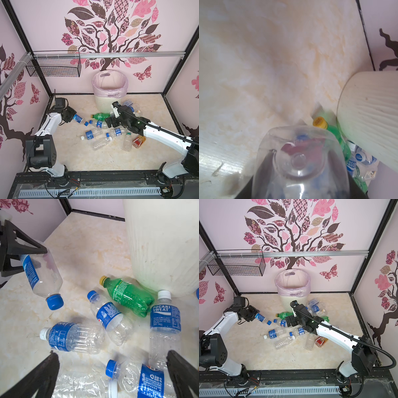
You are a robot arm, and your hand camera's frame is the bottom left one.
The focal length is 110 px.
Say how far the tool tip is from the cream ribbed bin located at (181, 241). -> 158 millimetres
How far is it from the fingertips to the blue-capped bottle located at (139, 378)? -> 154 millimetres
